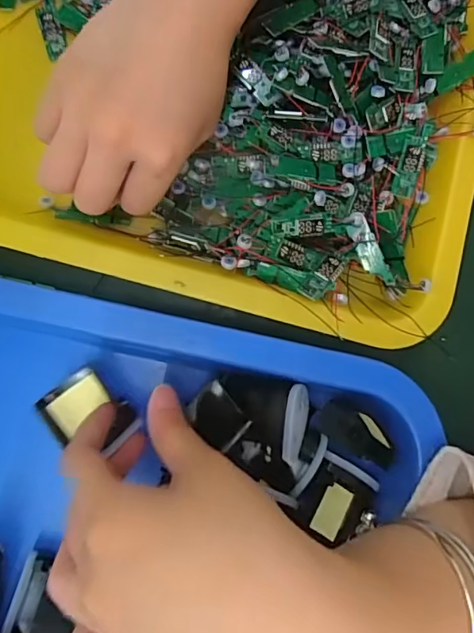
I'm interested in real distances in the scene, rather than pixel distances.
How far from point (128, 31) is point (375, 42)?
0.457 ft

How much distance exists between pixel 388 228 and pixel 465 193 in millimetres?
47

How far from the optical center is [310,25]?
0.24 meters

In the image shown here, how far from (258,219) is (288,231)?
0.02m

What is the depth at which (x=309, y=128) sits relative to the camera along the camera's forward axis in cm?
25.6

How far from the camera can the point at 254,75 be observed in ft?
0.80

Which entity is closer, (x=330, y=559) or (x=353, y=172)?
(x=330, y=559)

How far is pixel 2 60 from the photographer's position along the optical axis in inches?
10.50

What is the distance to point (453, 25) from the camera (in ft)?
0.83

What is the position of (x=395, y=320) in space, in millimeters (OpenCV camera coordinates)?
(85, -1, 259)

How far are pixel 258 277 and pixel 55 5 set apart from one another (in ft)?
0.66

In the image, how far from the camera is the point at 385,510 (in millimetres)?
276

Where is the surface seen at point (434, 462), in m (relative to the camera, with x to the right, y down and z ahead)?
(0.097, 0.066, 0.252)

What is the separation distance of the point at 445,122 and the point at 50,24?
241 millimetres

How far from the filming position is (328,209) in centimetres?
26.5

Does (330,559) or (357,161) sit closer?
(330,559)

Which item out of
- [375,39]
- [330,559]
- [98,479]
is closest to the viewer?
[330,559]

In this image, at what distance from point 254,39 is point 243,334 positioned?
0.537 ft

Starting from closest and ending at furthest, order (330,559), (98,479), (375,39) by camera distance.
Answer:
1. (330,559)
2. (98,479)
3. (375,39)

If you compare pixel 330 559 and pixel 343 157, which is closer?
pixel 330 559

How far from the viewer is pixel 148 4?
0.18 m

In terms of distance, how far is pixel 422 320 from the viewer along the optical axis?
0.26 meters

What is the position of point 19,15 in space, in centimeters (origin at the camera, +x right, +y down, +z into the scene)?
(-13.2, -18.3, 26.4)
